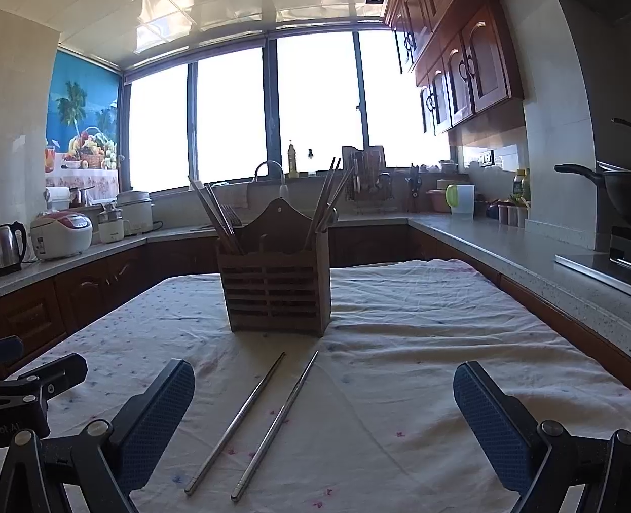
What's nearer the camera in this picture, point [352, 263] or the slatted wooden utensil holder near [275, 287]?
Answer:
It looks like the slatted wooden utensil holder near [275, 287] is nearer.
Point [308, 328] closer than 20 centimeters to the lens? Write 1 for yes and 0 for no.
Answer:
0
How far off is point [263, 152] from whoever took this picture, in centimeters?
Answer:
Approximately 221.2 centimeters.
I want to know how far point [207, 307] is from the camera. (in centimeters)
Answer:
Roughly 55.5 centimeters from the viewpoint.
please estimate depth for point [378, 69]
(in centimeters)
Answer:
Approximately 201.9 centimeters.
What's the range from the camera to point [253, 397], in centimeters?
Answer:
The depth is 27.8 centimeters.
